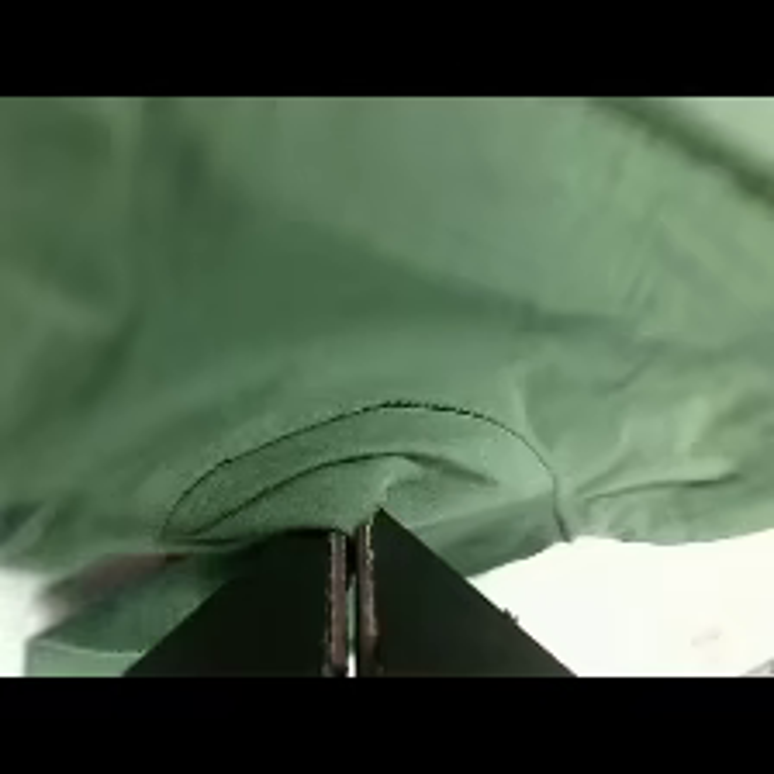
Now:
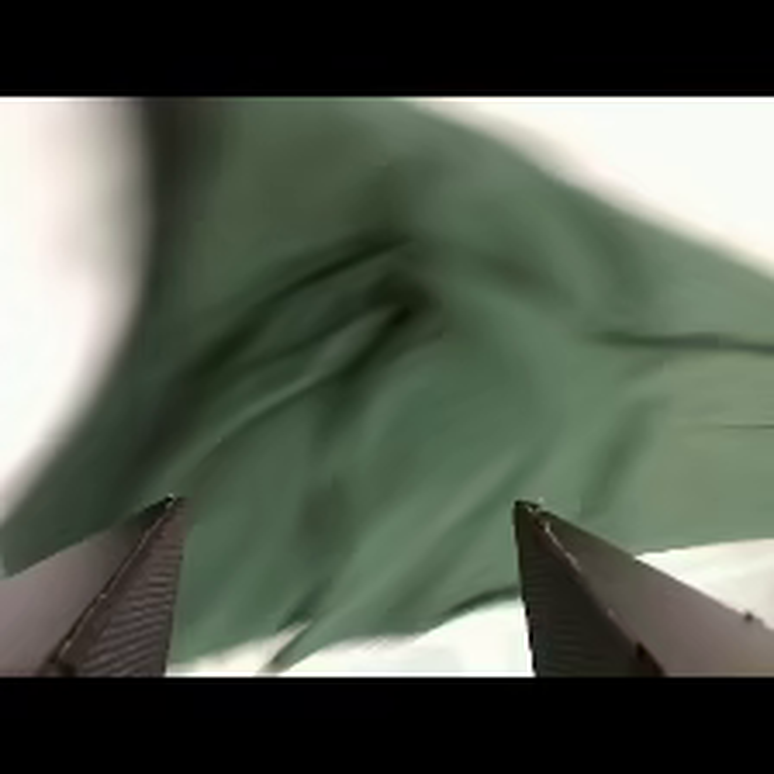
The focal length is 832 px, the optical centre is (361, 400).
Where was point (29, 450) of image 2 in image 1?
out of view
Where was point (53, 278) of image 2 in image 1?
out of view
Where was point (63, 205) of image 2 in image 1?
out of view
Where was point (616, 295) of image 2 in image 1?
out of view
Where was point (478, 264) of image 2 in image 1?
out of view
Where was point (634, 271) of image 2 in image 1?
out of view
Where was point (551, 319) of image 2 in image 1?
out of view
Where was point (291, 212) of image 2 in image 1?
out of view
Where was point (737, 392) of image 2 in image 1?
out of view
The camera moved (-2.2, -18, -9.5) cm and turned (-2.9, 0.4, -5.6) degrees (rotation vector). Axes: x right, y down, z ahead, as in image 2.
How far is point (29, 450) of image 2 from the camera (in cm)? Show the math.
Match in image 1: out of view, so can't triangulate
Depth by eye ≈ 20.6 cm
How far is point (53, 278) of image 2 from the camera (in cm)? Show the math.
Match in image 1: out of view, so can't triangulate
Depth by eye ≈ 19.3 cm
